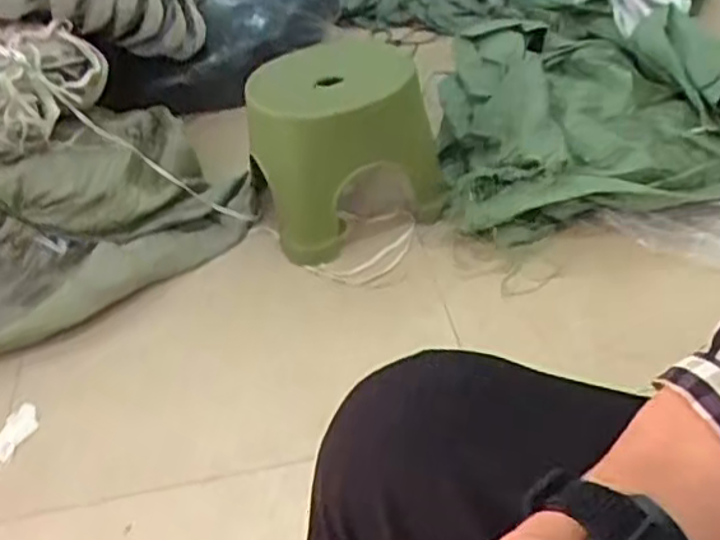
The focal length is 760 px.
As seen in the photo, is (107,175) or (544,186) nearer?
(544,186)

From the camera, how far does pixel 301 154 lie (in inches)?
43.01

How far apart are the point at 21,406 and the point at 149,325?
19.9 cm

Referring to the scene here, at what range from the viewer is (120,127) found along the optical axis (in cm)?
138.8

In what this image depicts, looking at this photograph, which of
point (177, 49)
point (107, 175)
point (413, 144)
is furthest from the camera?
point (177, 49)

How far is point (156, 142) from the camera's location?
137.7 centimetres

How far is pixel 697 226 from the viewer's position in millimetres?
1057

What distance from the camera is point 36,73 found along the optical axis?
1257 millimetres

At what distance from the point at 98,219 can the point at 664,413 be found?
1.012 meters

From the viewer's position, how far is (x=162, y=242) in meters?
1.133

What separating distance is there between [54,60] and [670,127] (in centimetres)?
101.6

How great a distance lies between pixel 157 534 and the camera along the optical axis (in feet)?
2.726

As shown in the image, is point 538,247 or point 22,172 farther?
point 22,172

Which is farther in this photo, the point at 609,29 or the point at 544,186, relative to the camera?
the point at 609,29

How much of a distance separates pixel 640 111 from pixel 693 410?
0.900 m

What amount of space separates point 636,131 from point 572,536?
3.159ft

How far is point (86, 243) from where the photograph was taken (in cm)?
120.6

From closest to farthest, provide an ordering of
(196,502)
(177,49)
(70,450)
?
(196,502) < (70,450) < (177,49)

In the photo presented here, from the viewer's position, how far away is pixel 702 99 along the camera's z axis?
1092 mm

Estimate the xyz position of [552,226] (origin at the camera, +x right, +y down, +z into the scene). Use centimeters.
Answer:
(27.2, -6.2, 107.8)

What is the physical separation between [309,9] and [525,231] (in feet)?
2.078

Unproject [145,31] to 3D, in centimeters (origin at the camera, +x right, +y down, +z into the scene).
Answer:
(-40.7, -45.5, 144.7)

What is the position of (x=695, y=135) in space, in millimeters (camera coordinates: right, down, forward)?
(484, -194, 1100)
